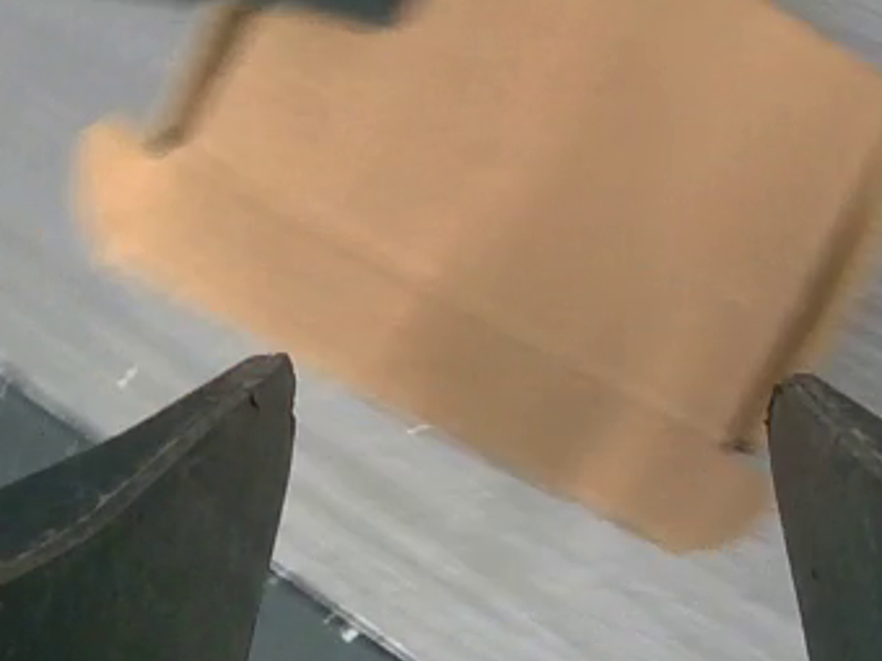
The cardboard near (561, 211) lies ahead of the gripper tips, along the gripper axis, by two inches.
